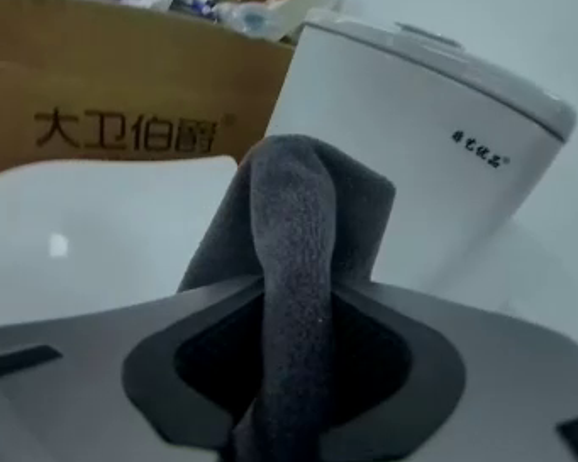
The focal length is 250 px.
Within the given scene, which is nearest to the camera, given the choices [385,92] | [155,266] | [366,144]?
[385,92]

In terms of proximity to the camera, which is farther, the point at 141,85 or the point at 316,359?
the point at 141,85

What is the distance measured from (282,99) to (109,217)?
0.987 feet

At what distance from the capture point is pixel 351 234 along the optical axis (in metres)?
0.120

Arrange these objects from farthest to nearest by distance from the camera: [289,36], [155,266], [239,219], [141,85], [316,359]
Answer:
[289,36] > [141,85] > [155,266] > [239,219] > [316,359]

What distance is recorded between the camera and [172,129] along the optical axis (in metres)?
0.438

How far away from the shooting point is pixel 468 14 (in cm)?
26.2

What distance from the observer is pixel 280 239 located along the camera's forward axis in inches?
4.00

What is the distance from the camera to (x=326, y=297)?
3.87 inches

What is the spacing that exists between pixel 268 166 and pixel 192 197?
0.284 metres

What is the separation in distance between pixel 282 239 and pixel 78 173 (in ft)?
1.190

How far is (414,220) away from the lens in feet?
0.730

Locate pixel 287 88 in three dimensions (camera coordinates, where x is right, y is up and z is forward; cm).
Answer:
(-0.3, 21.3, 34.6)

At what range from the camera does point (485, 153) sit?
0.522ft

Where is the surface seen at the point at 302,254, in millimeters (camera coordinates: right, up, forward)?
(5, -9, 101)

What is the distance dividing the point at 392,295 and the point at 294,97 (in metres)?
0.328

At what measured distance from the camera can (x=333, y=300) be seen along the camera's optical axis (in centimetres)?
9.9

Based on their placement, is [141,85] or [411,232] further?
[141,85]

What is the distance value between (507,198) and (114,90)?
20.84 inches

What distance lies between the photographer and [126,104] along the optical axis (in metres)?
0.361

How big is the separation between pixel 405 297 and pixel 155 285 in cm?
26.2

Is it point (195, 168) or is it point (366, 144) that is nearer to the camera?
point (366, 144)

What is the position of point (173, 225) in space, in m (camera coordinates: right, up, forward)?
(-0.148, 0.002, 0.323)
